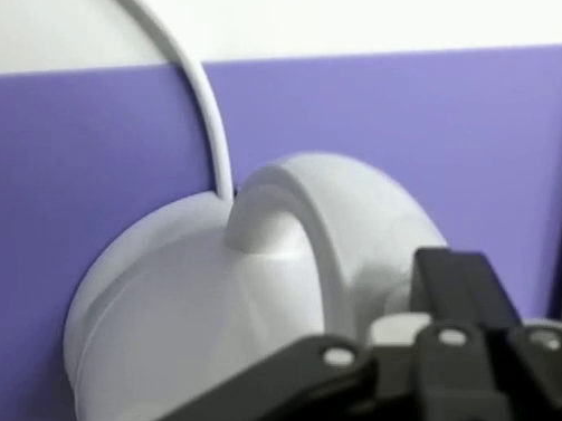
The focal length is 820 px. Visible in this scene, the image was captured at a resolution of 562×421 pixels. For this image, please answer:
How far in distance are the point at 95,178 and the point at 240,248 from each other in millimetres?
69

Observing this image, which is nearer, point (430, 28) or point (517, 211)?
point (430, 28)

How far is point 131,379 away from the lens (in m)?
0.270

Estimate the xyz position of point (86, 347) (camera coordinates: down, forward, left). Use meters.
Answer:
(0.051, 0.308, 0.072)

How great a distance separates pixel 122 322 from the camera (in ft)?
0.963

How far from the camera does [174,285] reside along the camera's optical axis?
0.945ft

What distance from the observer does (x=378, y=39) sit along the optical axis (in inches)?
12.71

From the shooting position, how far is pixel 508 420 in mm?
99

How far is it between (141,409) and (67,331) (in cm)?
8.6

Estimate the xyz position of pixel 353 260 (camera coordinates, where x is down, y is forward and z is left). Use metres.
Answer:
(0.012, 0.188, -0.017)

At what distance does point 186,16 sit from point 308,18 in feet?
0.154

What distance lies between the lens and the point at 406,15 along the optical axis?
1.056 ft

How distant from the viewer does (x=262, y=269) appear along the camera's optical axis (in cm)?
27.2

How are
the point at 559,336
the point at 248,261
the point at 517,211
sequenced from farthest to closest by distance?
the point at 517,211 → the point at 248,261 → the point at 559,336

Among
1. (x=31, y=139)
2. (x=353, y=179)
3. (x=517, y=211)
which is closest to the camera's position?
(x=353, y=179)

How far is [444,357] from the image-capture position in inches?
4.79

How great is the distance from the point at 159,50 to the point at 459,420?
227 mm

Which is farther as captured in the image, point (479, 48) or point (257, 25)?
point (479, 48)

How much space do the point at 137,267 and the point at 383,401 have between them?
0.657ft

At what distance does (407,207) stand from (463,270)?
0.054m

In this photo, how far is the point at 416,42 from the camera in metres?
0.328

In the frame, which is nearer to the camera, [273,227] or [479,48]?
[273,227]

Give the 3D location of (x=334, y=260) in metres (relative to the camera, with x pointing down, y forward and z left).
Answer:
(0.012, 0.191, -0.013)
